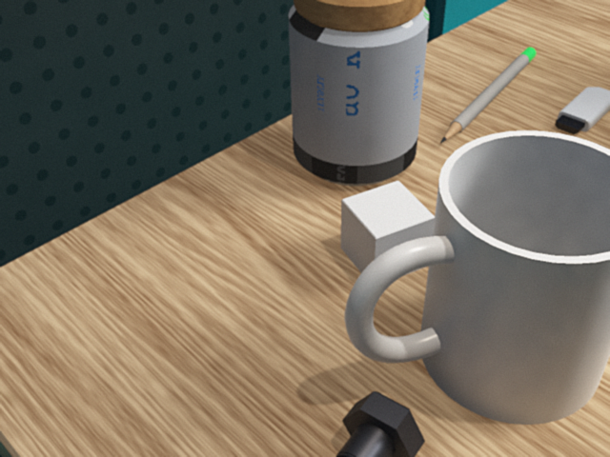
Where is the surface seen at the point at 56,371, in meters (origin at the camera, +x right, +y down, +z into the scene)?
(-0.101, 0.058, 0.307)

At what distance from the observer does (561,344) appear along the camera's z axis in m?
0.254

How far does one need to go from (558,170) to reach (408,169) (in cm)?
12.5

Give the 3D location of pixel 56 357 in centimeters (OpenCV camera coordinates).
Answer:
(-10.3, 5.4, 31.3)

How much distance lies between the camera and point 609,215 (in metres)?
0.282

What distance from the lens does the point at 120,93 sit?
64.3 centimetres

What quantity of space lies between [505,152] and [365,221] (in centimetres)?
7.0

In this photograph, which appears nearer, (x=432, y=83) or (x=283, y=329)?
(x=283, y=329)

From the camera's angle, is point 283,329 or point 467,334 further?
point 283,329

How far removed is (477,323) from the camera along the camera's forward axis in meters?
0.260

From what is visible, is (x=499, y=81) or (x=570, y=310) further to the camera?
(x=499, y=81)

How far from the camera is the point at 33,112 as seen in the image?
1.944 ft

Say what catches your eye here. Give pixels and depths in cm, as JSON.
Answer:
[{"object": "pen", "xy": [489, 93], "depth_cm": 45.1}, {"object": "cube", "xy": [381, 223], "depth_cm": 32.8}]

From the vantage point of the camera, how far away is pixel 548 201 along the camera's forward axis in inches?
11.79

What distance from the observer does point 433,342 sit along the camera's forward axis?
28.4cm

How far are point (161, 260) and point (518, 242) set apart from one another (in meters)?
0.163

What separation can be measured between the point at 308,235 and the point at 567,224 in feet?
0.404

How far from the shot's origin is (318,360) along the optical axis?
0.309m
